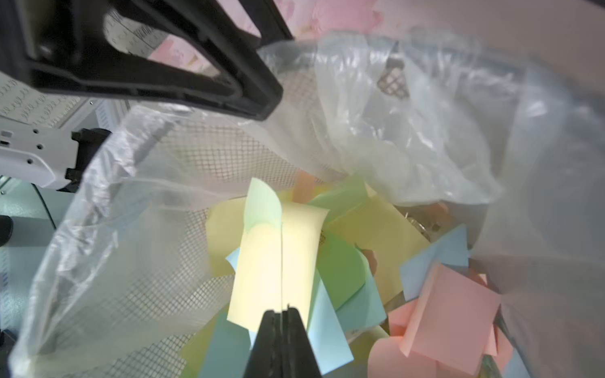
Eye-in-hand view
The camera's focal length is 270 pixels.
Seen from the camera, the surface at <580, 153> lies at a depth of 7 cm.
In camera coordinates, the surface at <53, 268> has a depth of 12 cm.
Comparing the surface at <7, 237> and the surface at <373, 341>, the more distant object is the surface at <7, 237>.
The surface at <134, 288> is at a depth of 15 cm.
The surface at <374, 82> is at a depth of 9 cm.
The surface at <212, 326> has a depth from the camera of 18 cm.
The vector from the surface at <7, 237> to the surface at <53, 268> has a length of 75 cm.
